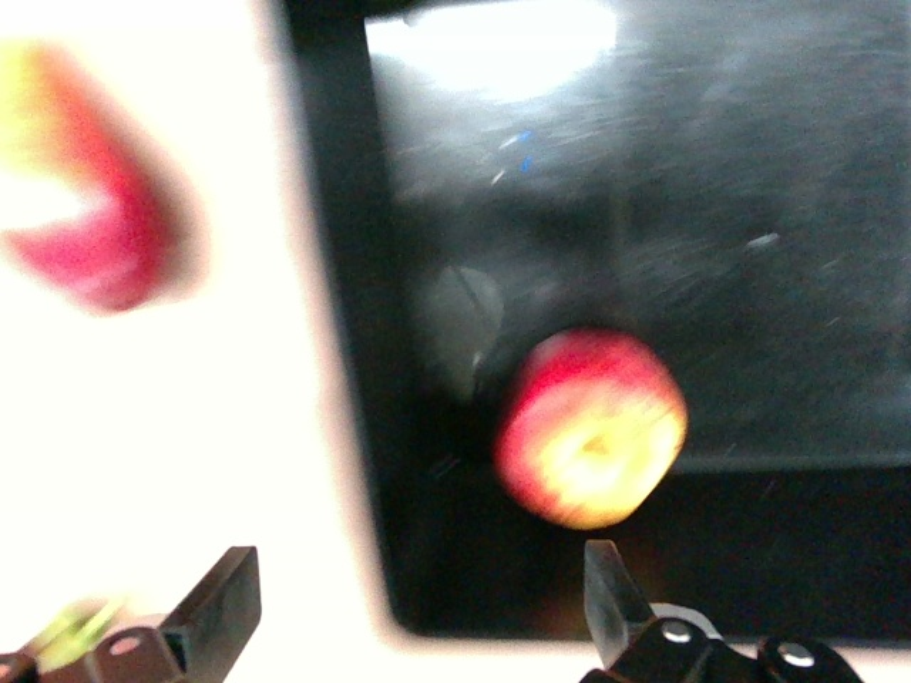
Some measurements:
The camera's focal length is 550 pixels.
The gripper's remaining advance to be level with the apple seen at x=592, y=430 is 0.04 m.
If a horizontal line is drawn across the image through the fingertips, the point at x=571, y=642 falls below it.
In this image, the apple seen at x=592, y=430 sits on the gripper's right.
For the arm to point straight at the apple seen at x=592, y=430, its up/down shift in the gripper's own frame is 0.03 m up.
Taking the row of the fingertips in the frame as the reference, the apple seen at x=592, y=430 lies above it.
